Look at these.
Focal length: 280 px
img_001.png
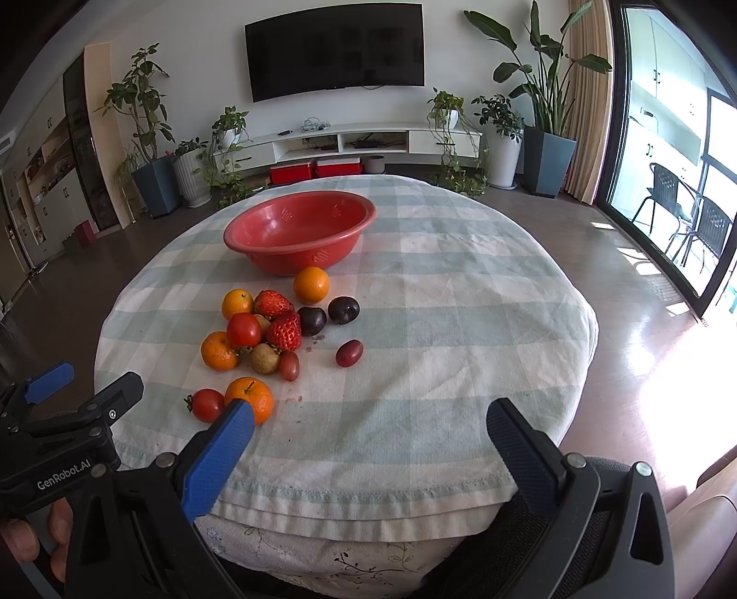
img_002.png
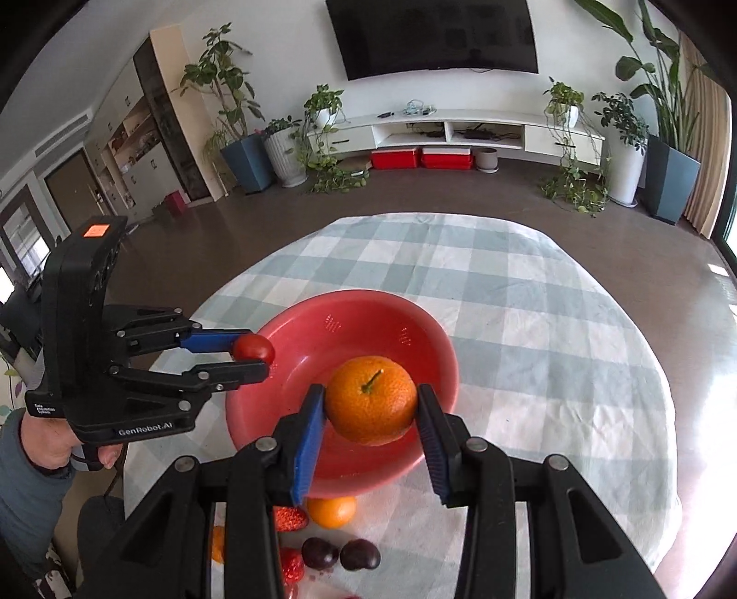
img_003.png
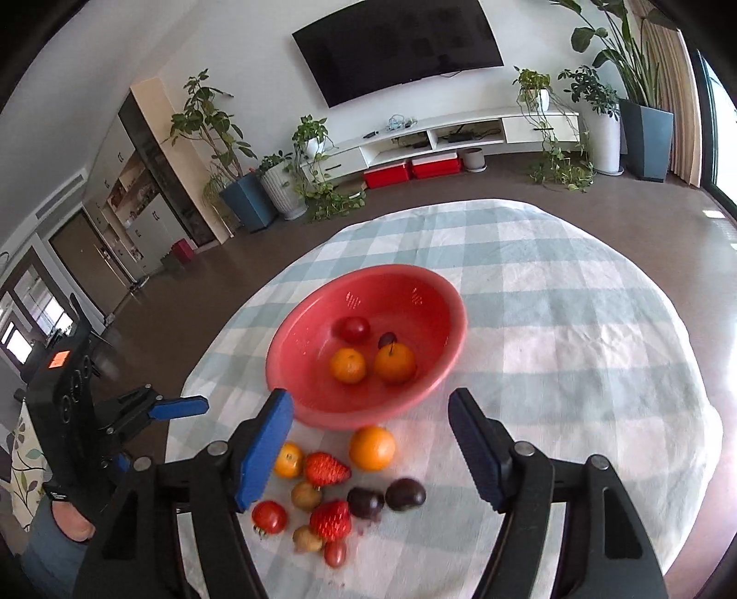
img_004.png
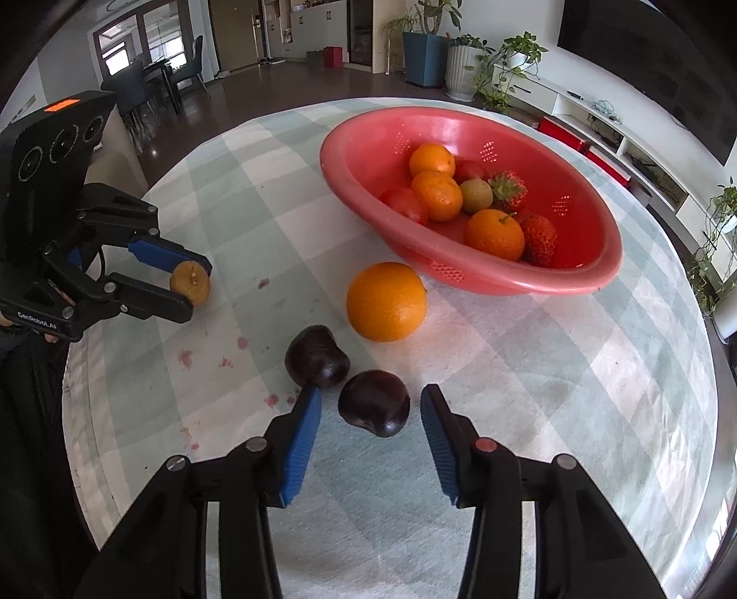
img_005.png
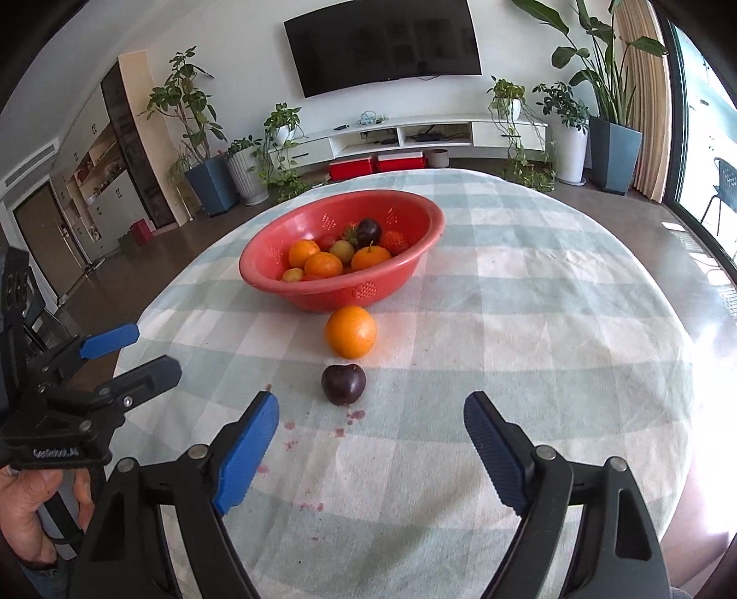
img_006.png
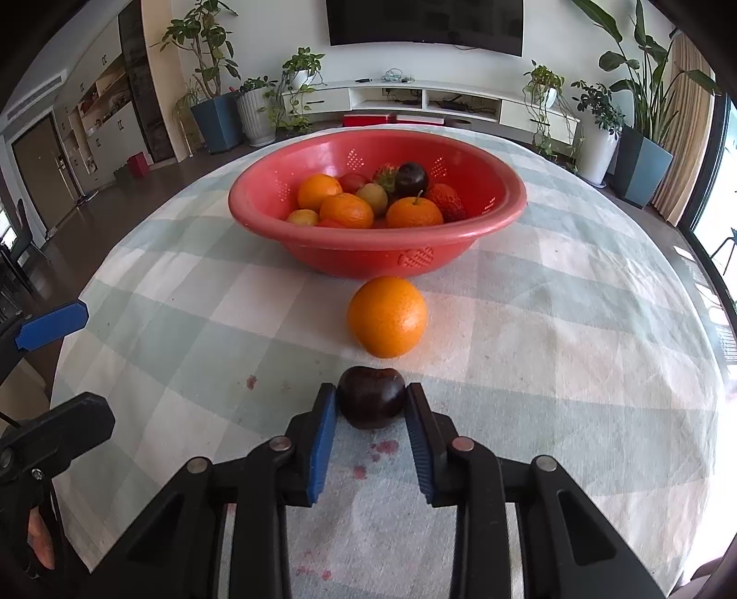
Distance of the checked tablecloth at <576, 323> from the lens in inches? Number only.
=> 5.8
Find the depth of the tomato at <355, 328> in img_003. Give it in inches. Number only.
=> 12.4
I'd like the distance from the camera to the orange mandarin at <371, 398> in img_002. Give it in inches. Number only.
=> 4.0
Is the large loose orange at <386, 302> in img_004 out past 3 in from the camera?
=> Yep.
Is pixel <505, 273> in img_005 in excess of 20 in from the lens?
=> Nope.
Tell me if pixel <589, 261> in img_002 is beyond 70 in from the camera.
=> Nope.
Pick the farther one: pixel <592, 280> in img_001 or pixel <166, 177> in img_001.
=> pixel <166, 177> in img_001
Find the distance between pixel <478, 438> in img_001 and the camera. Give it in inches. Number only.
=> 7.3
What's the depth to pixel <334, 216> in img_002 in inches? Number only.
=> 62.1
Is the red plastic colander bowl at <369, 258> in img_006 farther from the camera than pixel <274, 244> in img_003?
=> Nope.
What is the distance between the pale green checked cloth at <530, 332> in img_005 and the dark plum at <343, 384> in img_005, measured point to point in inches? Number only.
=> 5.8
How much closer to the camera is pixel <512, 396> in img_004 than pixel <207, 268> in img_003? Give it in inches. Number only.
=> 90.8
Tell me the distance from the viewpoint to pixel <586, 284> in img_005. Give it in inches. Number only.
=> 8.6
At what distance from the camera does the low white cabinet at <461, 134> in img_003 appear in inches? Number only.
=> 63.1
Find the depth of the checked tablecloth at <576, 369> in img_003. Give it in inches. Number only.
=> 8.0
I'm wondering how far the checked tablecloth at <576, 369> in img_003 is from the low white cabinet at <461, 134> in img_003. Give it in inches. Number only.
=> 78.7
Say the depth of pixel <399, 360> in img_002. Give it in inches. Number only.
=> 10.9
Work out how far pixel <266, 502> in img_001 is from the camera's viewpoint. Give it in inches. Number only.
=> 6.0
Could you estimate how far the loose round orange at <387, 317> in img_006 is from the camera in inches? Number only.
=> 4.9
